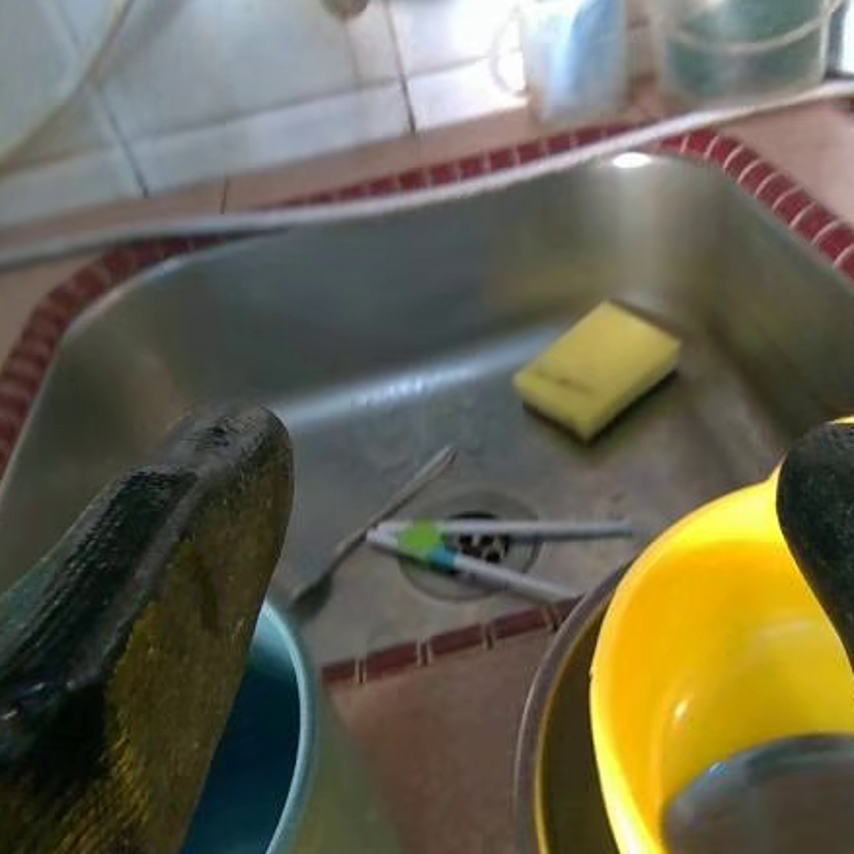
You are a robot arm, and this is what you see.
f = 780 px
I want to know how far the yellow sponge at <607, 361> is from the camera. (Unit: millimeters)
Answer: Approximately 526 millimeters
Can you estimate how wide the yellow sponge at <607, 361> actually is in millimeters?
Answer: Approximately 99 millimeters
